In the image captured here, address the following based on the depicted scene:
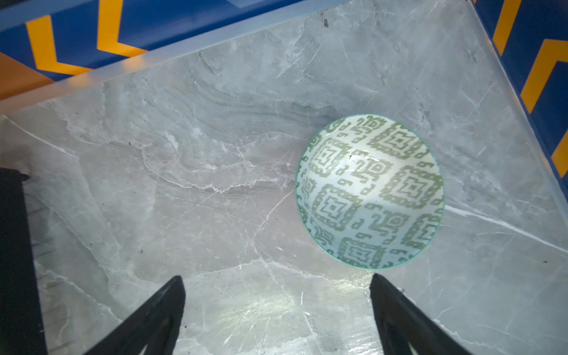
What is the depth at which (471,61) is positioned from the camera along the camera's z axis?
231 mm

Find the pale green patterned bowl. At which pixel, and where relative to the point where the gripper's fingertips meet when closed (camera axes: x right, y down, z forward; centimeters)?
(370, 190), offset (9.9, -3.2, 11.5)

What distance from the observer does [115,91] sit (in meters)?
0.253

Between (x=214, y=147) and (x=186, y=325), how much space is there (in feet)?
0.596

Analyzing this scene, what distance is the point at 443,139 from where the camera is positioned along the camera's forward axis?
0.724ft

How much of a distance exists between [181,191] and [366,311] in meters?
0.231

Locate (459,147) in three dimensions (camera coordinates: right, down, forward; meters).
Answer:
(0.200, -0.025, 0.218)

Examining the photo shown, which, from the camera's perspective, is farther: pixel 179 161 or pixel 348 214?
pixel 179 161

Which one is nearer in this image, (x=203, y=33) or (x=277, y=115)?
(x=277, y=115)

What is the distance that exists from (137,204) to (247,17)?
266 mm

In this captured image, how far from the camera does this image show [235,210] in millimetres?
222

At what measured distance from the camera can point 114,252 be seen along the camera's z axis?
0.224m

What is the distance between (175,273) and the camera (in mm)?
217

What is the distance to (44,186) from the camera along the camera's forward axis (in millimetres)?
240

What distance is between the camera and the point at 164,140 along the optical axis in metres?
0.239

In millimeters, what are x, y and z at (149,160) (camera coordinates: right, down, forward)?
(-151, -13, 237)

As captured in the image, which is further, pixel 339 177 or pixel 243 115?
pixel 243 115

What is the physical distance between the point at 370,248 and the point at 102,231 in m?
0.288
